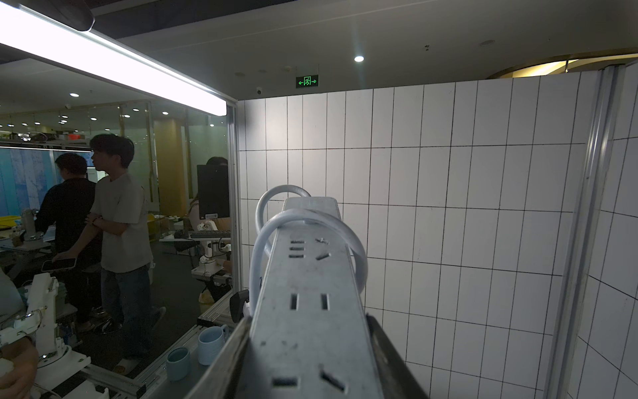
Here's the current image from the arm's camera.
I'd like the distance from the camera to the spot at 346,24. Answer in a sentence.
Answer: From where the picture was taken, the spot at 346,24 is about 201 centimetres away.
Which is farther away in this picture, the spot at 148,303 or the spot at 528,163? Answer in a sentence.
Answer: Of the spot at 148,303 and the spot at 528,163, the more remote from the camera is the spot at 148,303.
Q: distance between the spot at 104,251 and the spot at 427,220? Answer in a sentence.
Answer: distance from the spot at 104,251 to the spot at 427,220 is roughly 213 centimetres
please estimate depth for the spot at 509,250
Answer in a sentence.
Answer: The distance from the camera to the spot at 509,250 comes out to 63 centimetres.
Please estimate how far the spot at 372,29 lies from the spot at 509,250. Answer in a sentence.
Answer: The direct distance between the spot at 372,29 and the spot at 509,250 works out to 215 centimetres.
